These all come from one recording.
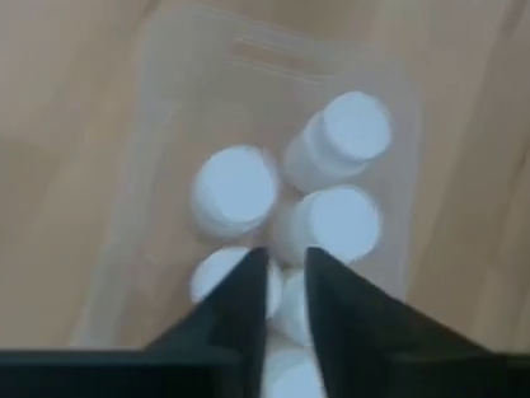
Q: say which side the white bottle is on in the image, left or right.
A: Right
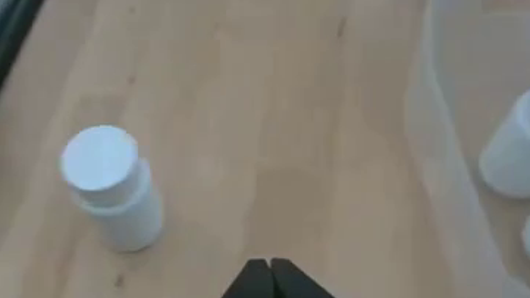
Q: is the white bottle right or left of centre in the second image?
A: Left
